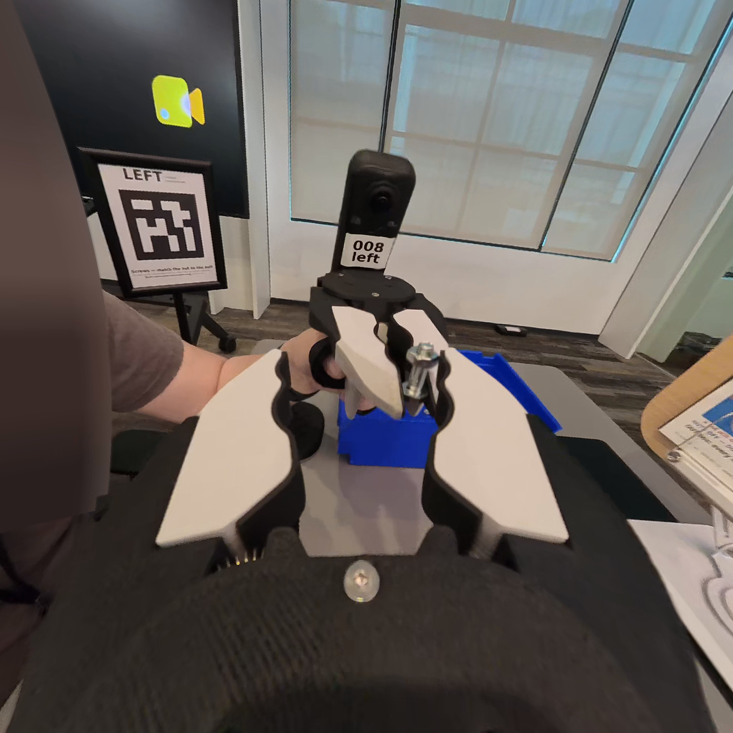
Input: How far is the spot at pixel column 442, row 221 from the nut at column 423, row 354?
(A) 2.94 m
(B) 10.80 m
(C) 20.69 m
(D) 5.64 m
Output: (A)
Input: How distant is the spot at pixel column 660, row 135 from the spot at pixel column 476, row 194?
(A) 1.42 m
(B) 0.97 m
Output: (A)
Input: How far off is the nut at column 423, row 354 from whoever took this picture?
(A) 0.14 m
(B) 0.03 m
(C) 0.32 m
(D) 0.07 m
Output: (A)
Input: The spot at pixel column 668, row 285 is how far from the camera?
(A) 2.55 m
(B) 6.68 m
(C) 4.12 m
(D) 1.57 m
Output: (A)
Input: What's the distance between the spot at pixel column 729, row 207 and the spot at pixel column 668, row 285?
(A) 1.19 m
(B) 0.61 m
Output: (B)
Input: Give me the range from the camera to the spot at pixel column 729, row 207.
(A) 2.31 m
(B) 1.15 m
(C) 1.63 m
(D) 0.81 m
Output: (A)
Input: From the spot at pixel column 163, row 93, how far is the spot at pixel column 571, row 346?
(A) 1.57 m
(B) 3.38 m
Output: (B)
